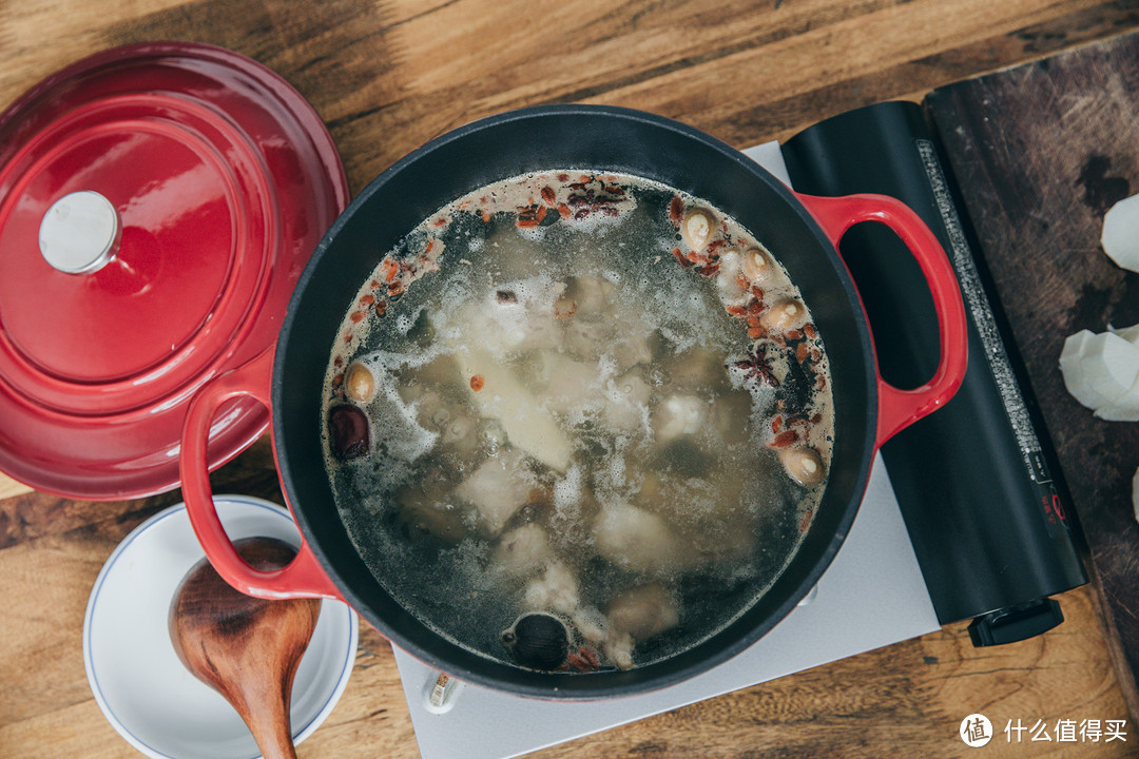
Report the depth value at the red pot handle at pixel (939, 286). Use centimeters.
Roughly 37.9 cm.

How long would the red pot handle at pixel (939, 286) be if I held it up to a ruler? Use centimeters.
Roughly 10.3 cm.

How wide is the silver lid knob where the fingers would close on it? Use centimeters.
Roughly 4.0 cm.

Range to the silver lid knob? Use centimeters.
Roughly 38.6 cm.

